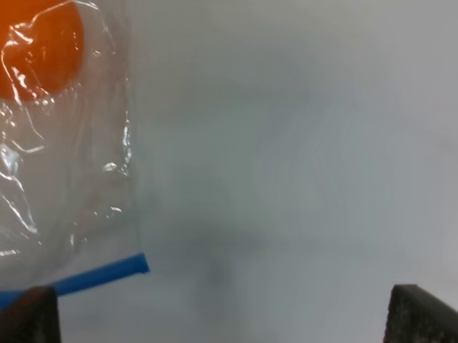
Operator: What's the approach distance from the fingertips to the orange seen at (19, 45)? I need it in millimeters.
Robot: 206 mm ahead.
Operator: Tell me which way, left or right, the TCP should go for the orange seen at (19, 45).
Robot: Pretty sure it's left.
